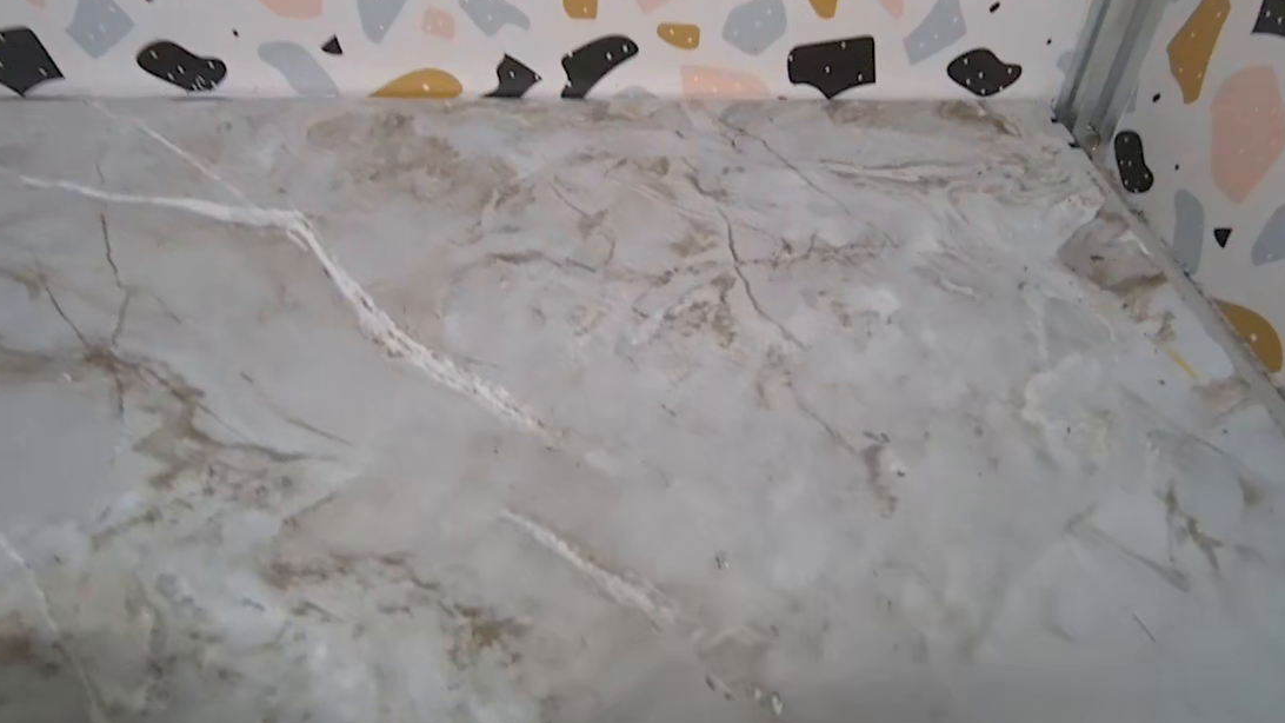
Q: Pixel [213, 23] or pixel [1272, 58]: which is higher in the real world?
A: Pixel [1272, 58].
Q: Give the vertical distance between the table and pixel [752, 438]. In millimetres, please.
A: Roughly 0 millimetres.
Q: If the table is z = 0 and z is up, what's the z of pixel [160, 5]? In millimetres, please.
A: Roughly 32 millimetres.
